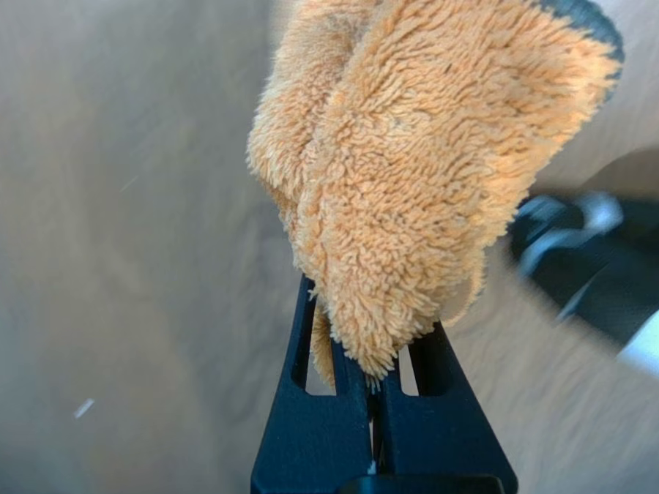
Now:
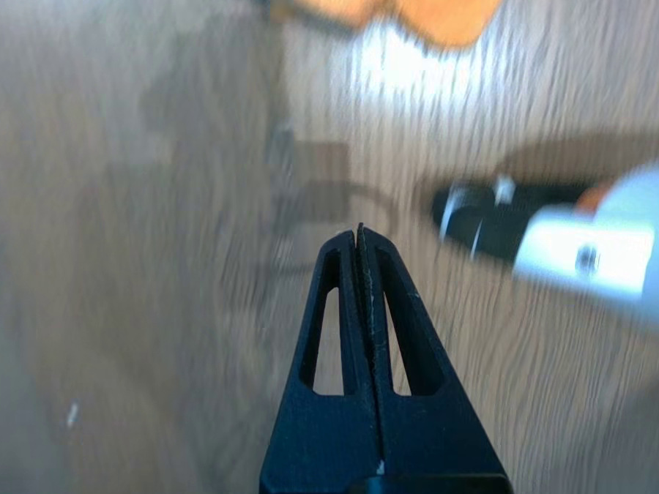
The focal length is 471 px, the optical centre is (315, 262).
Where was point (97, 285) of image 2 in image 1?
[109, 286]
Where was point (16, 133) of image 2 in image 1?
[4, 117]
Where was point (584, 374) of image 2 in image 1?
[654, 405]
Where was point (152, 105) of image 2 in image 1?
[165, 88]
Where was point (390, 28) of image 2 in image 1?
out of view
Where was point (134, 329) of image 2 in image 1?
[151, 333]
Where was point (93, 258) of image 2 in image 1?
[103, 259]
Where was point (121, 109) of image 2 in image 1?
[127, 91]
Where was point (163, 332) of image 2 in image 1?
[183, 337]
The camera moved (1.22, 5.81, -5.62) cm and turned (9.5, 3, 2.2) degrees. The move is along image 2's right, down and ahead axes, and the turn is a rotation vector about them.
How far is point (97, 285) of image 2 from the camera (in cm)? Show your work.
In image 1: (109, 286)
Lens distortion: small
Corrected for the turn = (109, 286) rotated by (-9.5, -3, -2.2) degrees = (76, 376)
Disparity in y = 376 - 285 = 91 px
Pixels from centre = 376 - 262 = 114 px
Depth = (focal length × move down - pixels from centre × move ahead) / disparity = (471 × 5.81 - 114 × (-5.62)) / 91 = (2736.51 - (-640.68)) / 91 = 3377.19 / 91 = 37.1 cm
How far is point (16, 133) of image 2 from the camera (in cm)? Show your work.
In image 1: (4, 117)
Lens distortion: small
Corrected for the turn = (4, 117) rotated by (-9.5, -3, -2.2) degrees = (-25, 208)
Disparity in y = 208 - 133 = 75 px
Pixels from centre = 208 - 262 = -54 px
Depth = (focal length × move down - pixels from centre × move ahead) / disparity = (471 × 5.81 - (-54) × (-5.62)) / 75 = (2736.51 - 303.48) / 75 = 2433.03 / 75 = 32.4 cm
